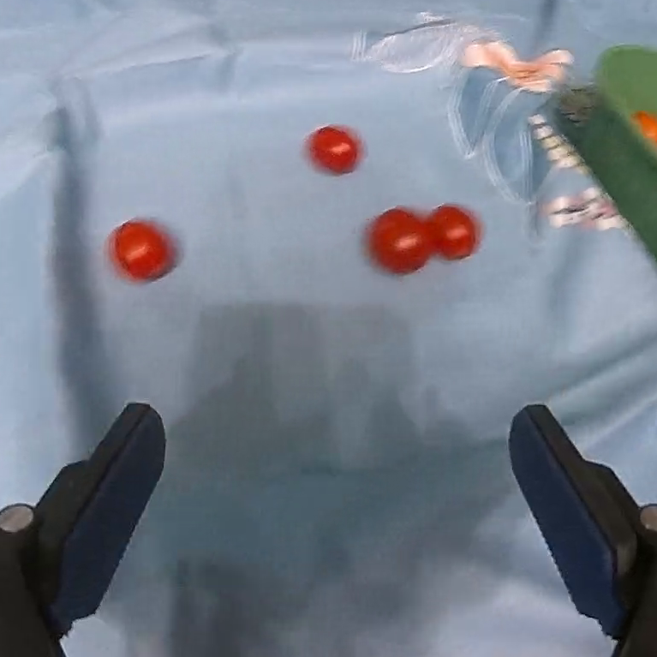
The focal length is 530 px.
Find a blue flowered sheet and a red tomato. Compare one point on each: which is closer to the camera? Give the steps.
Blue flowered sheet: at (339, 624), depth ≈ 14.5 cm
Red tomato: at (453, 233), depth ≈ 25.3 cm
Comparison: 14.5 < 25.3
Closer: blue flowered sheet
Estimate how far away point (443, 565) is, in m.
0.159
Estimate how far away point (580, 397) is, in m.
0.211
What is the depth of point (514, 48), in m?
0.405
